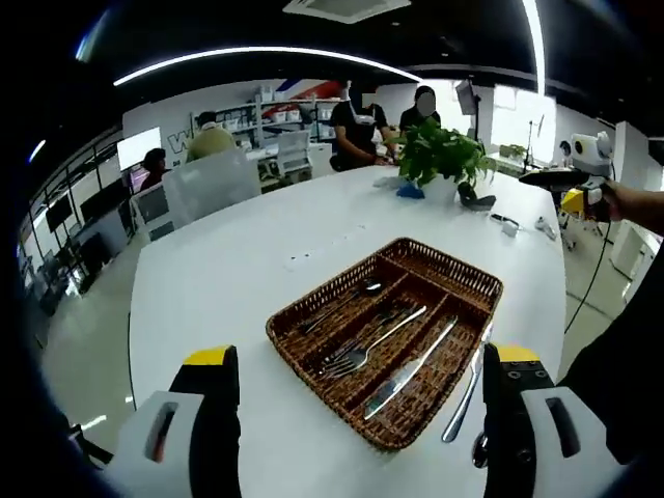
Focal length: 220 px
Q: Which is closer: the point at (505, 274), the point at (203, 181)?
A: The point at (505, 274).
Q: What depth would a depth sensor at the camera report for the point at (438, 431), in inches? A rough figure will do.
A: 8 in.
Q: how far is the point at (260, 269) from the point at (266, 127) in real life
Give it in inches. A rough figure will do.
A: 190 in.
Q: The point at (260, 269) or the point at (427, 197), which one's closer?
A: The point at (260, 269).
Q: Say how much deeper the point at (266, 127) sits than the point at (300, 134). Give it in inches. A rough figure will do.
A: 65 in.
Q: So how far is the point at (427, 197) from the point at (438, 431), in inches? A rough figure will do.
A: 31 in.
